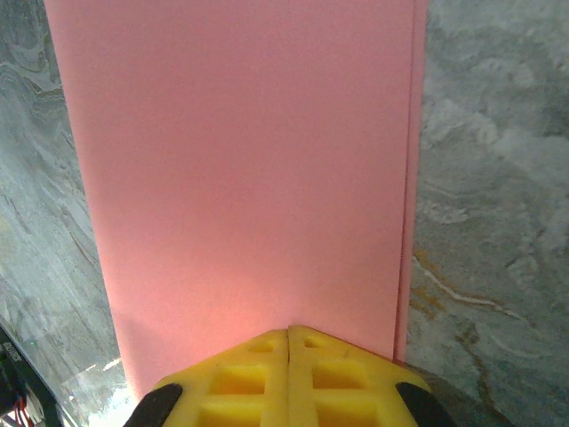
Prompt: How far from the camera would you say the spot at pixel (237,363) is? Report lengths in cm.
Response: 7.2 centimeters

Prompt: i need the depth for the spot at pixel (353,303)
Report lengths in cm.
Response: 7.8 centimeters

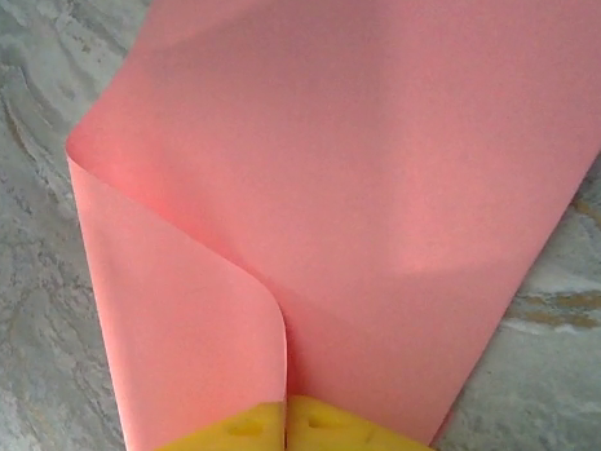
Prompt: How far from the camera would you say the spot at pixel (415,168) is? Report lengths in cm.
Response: 8.6 centimeters

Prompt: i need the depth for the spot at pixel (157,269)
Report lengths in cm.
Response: 11.1 centimeters

